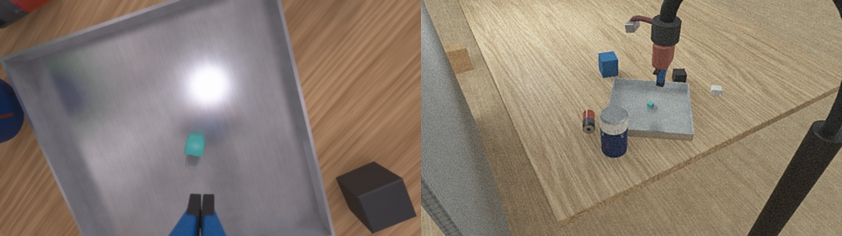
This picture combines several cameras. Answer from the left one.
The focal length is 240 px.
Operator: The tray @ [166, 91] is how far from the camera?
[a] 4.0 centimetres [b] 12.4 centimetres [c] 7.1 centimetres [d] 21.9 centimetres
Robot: [d] 21.9 centimetres
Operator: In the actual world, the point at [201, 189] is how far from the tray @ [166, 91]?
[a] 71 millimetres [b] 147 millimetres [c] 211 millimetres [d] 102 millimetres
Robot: [d] 102 millimetres
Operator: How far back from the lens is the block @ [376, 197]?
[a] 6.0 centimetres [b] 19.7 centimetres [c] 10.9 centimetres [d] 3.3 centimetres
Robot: [b] 19.7 centimetres
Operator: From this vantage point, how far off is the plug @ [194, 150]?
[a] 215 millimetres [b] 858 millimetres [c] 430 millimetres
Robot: [a] 215 millimetres
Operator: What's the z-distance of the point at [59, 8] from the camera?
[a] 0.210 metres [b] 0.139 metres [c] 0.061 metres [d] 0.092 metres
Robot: [a] 0.210 metres
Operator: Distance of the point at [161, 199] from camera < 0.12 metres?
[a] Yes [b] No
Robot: [b] No
